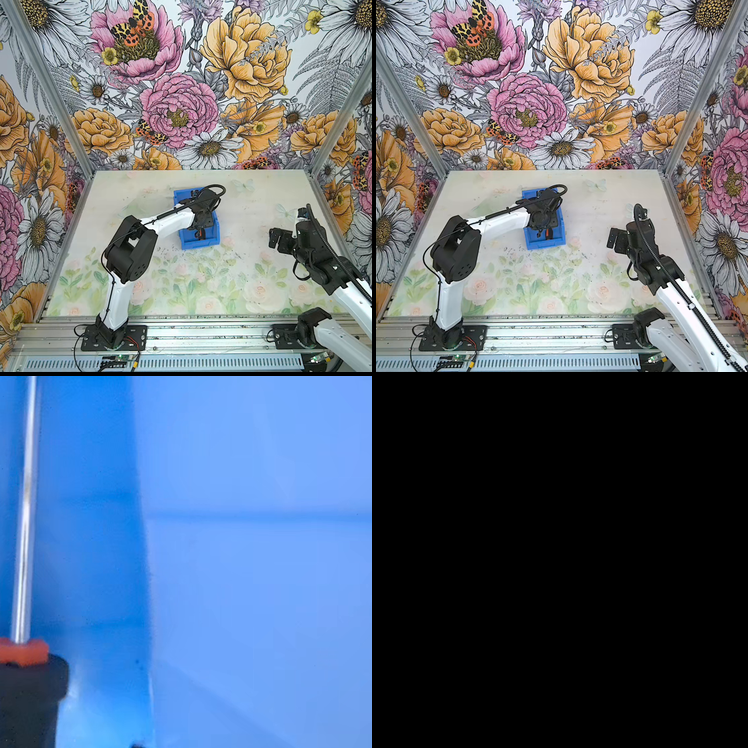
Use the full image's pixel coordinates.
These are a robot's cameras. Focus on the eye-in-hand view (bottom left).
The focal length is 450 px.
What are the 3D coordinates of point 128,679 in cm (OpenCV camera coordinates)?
(-1.8, 3.1, 13.4)

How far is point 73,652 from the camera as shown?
0.13 metres

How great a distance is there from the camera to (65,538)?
122 millimetres

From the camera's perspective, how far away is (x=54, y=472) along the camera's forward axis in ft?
0.39

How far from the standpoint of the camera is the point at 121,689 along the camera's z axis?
0.439 ft

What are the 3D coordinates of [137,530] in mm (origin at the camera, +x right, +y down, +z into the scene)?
(-14, -9, 131)

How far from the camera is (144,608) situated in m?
0.13

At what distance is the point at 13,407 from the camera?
0.366 feet

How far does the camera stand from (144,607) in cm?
13.4

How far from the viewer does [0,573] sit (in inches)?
4.49

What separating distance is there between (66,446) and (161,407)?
0.089 ft

